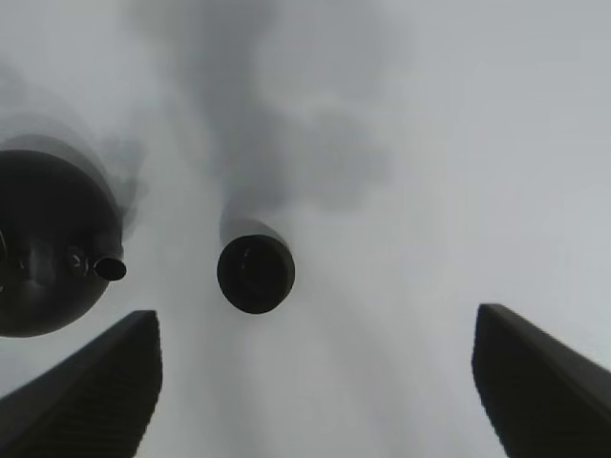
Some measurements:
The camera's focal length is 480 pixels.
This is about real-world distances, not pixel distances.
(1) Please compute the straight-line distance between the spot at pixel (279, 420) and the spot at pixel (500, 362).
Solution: about 24.1 cm
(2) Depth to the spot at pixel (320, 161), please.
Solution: about 29.2 cm
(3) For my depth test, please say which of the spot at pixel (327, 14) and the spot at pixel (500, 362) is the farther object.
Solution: the spot at pixel (327, 14)
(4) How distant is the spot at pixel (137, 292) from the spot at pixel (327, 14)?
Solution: about 22.2 cm
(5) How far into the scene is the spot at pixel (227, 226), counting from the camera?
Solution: about 31.2 cm
